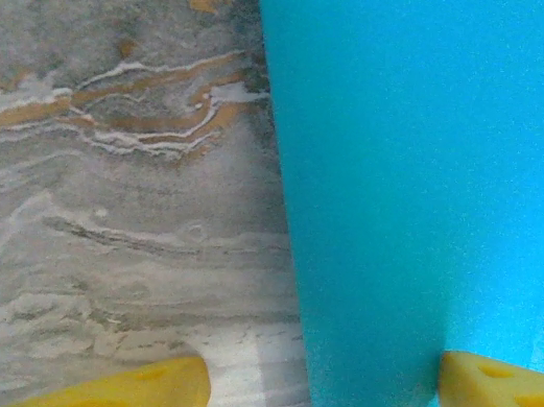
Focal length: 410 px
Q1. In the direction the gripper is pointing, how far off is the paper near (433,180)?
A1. 0.9 cm

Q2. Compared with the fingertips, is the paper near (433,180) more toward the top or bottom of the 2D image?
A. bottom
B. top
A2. B

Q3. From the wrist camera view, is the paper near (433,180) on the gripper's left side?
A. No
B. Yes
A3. A

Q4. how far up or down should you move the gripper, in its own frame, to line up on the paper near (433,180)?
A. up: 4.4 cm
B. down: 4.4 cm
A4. A

